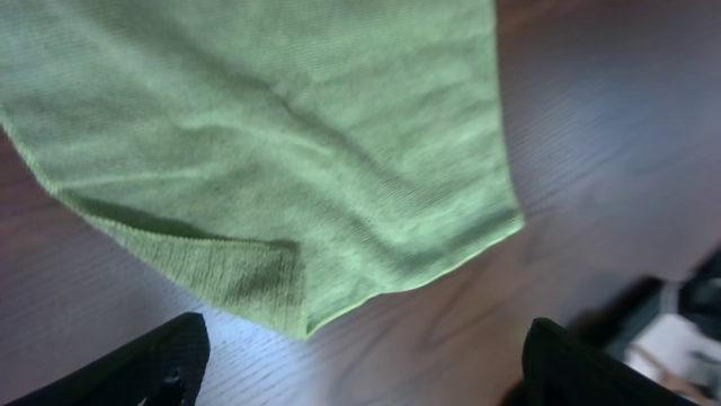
Question: How far off is the spot at pixel (275, 230) from whoever took this picture? Give it in m. Digits only.
Answer: 0.243

Question: What's the camera's distance to the spot at pixel (212, 51)? Give it in m. Digits only.
Answer: 0.200

Question: What's the camera's distance to the spot at pixel (450, 69)? Give it in m. Digits only.
Answer: 0.272

Question: What depth does the camera see the spot at pixel (652, 150) at? Give it in m. Digits only.
Answer: 0.430

Question: What is the distance between the camera and the spot at pixel (638, 121)? Give it in m. Digits only.
Answer: 0.401

Question: Is the spot at pixel (588, 105) nearer than 0.63 meters to the camera or not? (yes/no)
Answer: yes

